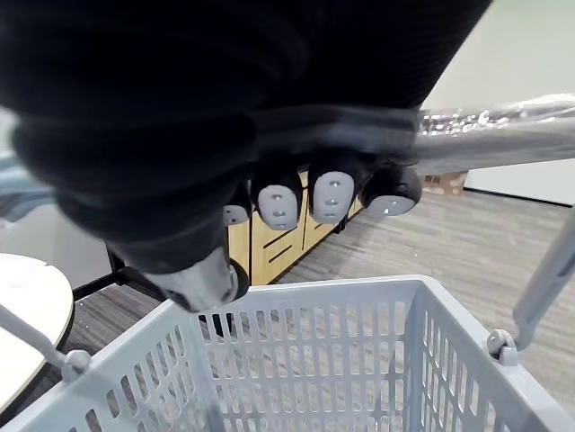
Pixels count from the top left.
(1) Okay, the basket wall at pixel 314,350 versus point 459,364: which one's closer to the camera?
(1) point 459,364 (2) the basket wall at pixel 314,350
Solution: 1
